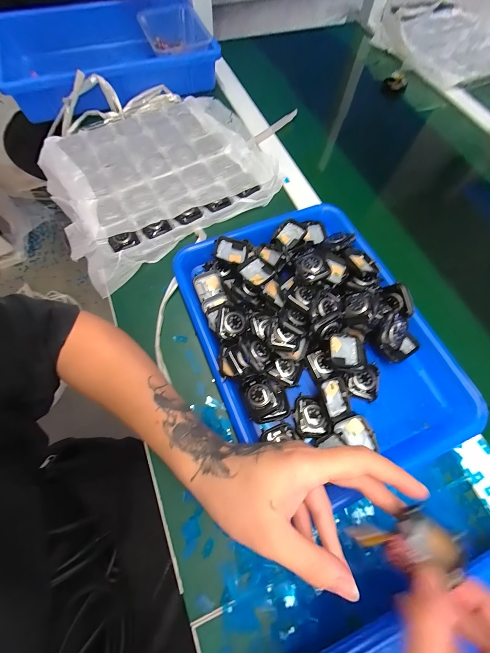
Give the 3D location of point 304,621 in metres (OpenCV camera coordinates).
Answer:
(0.052, 0.257, 0.232)

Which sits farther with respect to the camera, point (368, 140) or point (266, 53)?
point (368, 140)

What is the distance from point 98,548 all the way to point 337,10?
172.6 cm

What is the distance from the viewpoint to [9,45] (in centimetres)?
55.1

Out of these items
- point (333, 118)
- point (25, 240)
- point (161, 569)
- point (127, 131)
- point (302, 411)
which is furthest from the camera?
point (25, 240)

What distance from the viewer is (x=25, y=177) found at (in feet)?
4.05

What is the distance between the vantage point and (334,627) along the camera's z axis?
0.23 metres

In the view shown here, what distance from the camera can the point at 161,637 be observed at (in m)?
0.33

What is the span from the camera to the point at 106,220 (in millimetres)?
378

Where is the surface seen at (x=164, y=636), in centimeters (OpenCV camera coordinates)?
(-10.0, 38.2, 32.8)

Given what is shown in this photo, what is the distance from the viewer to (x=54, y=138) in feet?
1.47

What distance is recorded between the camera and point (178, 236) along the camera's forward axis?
382 mm

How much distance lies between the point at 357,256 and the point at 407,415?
0.20 meters

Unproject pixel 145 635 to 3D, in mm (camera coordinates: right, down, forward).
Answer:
(-121, 376, 324)

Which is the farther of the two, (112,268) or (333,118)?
(333,118)

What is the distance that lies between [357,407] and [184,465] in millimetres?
196

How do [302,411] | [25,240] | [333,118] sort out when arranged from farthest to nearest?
[25,240] → [333,118] → [302,411]

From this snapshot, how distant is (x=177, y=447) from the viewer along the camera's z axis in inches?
8.15

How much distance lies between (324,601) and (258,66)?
1.01 m

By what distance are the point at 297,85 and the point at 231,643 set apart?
113.0cm

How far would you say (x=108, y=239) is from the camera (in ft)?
1.21

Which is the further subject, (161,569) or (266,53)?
(266,53)

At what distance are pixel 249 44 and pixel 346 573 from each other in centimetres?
95.0
